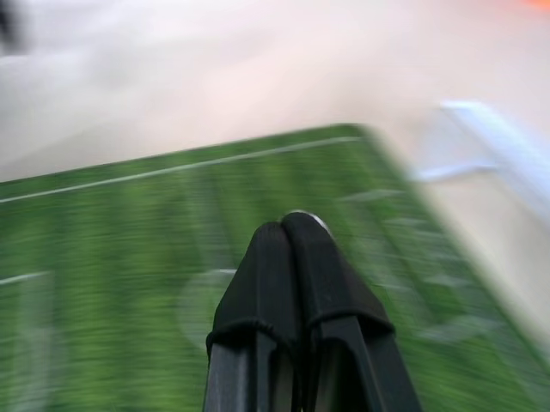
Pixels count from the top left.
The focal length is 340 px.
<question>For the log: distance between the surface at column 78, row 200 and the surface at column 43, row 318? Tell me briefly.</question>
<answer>About 6.7 cm apart.</answer>
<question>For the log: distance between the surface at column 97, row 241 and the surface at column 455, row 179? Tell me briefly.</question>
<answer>About 21.2 cm apart.</answer>
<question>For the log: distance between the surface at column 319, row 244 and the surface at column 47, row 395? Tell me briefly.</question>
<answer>About 12.8 cm apart.</answer>
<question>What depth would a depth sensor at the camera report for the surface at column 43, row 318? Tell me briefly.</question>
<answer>Close to 14.7 cm.</answer>
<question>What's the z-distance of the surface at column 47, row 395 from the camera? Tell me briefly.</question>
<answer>Looks like 12.9 cm.</answer>
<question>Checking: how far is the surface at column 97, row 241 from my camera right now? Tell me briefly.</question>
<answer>Depth: 17.2 cm.</answer>
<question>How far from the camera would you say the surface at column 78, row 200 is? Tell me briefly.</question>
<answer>Estimated at 18.8 cm.</answer>
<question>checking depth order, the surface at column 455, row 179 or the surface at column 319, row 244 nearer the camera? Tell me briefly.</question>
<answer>The closer one is the surface at column 319, row 244.</answer>
